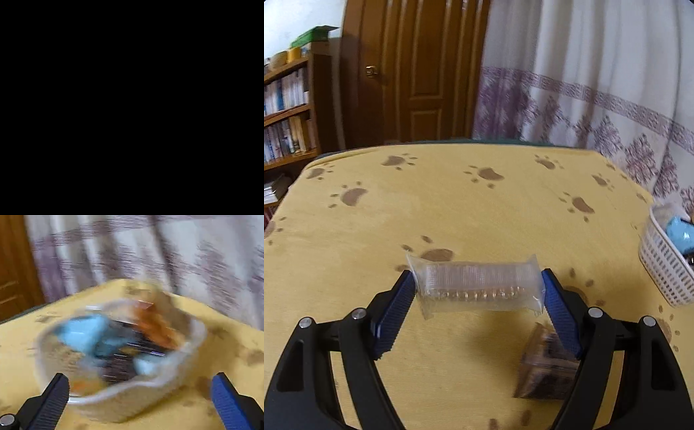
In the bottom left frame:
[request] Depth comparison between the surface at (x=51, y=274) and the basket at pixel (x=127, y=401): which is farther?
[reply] The surface at (x=51, y=274).
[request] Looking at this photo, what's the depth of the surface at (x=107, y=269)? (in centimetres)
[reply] 70.1 cm.
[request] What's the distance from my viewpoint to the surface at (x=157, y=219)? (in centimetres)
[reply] 41.3 cm.
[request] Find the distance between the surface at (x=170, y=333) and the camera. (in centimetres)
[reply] 19.7 cm.
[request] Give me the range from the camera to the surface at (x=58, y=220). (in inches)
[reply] 28.0 in.
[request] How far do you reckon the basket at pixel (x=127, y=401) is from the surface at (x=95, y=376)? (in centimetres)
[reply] 3.5 cm.
